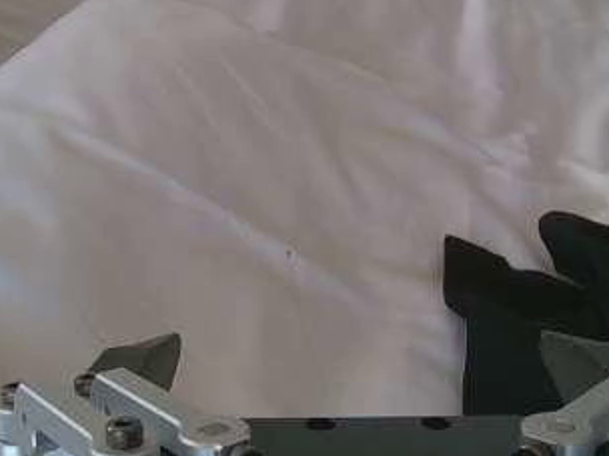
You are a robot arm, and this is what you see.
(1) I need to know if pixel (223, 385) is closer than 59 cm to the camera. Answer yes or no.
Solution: yes
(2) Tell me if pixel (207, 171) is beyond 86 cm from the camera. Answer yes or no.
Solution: no
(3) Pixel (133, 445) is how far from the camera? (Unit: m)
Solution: Depth: 0.131 m.
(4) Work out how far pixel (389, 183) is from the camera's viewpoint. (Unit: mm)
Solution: Approximately 410 mm.
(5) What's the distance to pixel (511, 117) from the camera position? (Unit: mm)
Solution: Pixel (511, 117) sits about 559 mm away.
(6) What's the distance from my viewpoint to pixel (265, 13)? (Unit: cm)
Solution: I'd say 52.5 cm.
